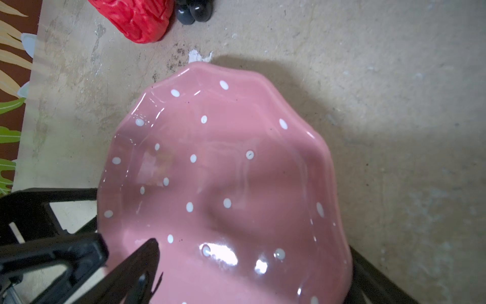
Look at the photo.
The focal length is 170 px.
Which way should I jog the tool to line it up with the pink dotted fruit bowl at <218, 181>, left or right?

Left

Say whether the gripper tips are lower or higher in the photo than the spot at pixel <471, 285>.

Higher

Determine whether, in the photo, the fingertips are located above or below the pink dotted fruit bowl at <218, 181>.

Below

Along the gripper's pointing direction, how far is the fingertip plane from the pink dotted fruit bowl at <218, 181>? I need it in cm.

3.7 centimetres

